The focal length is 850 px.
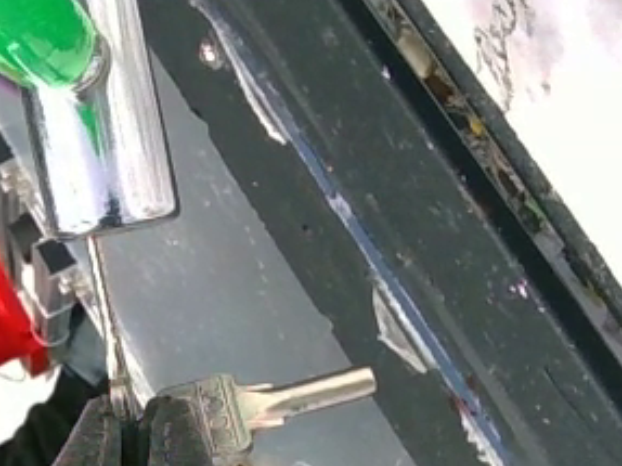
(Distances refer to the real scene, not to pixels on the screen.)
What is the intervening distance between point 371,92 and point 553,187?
0.233 feet

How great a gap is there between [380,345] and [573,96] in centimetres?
14.6

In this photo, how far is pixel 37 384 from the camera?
3.583ft

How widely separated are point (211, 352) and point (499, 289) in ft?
0.945

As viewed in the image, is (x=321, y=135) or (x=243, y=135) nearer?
(x=321, y=135)

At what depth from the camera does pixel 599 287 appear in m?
0.234

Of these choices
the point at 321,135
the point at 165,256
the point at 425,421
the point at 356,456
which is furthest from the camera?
the point at 165,256

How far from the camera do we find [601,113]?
20.2 centimetres

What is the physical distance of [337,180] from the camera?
31.0cm

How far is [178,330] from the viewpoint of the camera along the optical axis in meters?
0.559

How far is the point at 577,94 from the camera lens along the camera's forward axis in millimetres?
205

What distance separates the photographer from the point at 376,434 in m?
0.369

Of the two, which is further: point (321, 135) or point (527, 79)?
point (321, 135)

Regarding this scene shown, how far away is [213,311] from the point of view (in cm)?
48.1

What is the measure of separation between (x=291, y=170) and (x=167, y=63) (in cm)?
9.1

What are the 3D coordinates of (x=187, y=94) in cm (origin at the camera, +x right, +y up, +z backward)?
(-5.4, 6.0, -37.4)

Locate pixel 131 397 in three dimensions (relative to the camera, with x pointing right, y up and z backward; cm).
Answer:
(-2.9, -2.7, -13.3)

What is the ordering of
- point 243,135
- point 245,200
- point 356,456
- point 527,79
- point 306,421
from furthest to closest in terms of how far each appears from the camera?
point 306,421 → point 356,456 → point 245,200 → point 243,135 → point 527,79

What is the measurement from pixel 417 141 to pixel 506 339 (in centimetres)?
6.6

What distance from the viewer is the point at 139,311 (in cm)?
62.5

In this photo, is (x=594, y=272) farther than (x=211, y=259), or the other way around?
(x=211, y=259)

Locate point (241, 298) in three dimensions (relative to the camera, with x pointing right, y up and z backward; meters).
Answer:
(-0.036, -0.033, -0.434)
